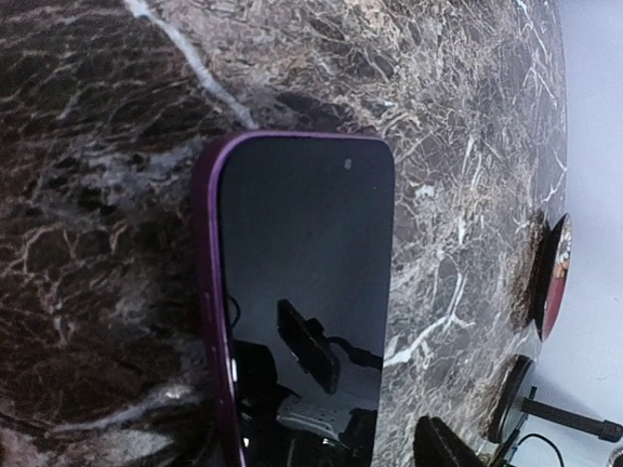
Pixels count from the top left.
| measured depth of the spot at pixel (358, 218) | 4.1 in |
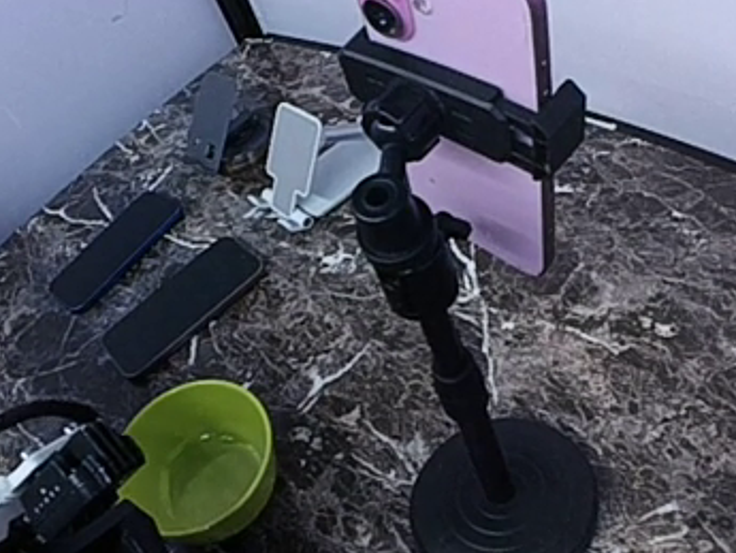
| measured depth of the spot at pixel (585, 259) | 20.6 in |
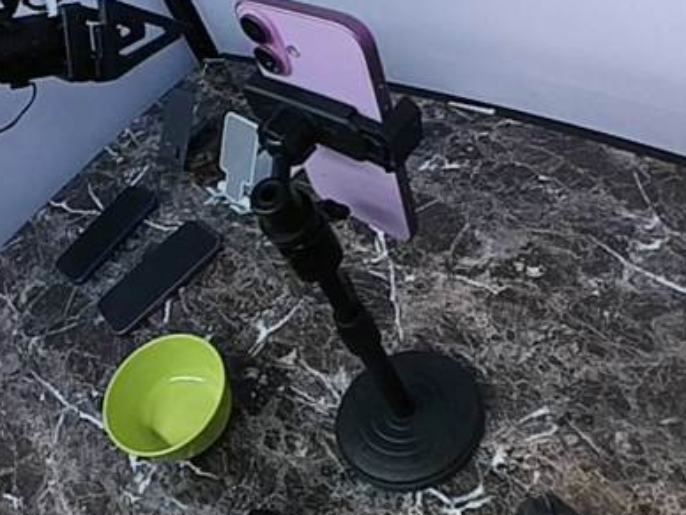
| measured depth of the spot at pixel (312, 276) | 11.9 in |
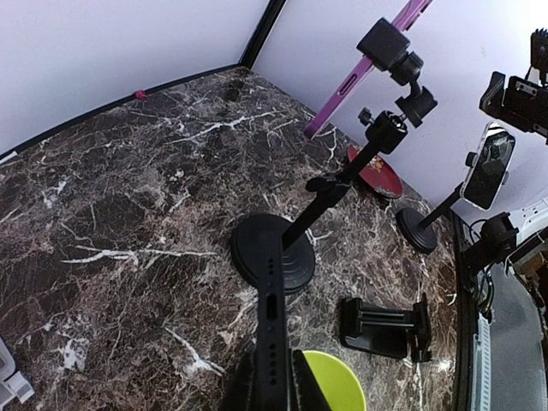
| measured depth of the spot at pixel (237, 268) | 12.9 in |
